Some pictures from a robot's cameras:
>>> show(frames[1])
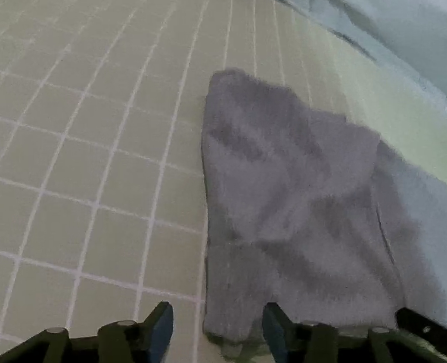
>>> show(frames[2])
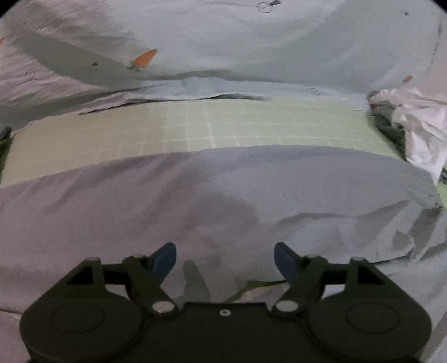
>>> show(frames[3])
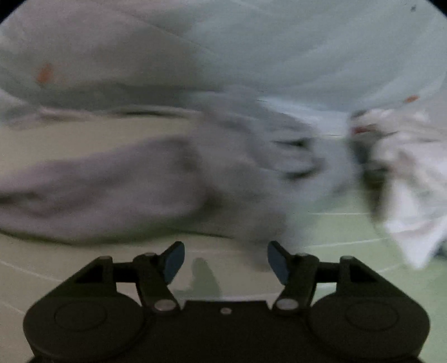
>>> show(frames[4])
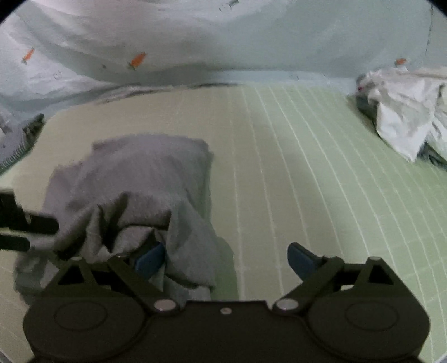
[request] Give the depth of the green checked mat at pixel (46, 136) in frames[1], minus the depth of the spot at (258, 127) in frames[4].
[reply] -16.5 centimeters
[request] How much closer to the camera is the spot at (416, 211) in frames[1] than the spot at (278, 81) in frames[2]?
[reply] 9.2 centimeters
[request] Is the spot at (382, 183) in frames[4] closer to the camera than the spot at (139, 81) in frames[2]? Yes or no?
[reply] yes
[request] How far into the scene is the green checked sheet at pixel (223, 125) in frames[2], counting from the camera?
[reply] 38.1 centimeters
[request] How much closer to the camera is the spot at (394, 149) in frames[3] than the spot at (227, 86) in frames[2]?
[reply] 22.2 centimeters
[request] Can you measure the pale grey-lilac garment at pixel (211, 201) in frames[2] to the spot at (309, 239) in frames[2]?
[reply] 12.2 centimeters
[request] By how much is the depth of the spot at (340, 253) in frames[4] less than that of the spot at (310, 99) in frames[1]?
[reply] 19.0 centimeters
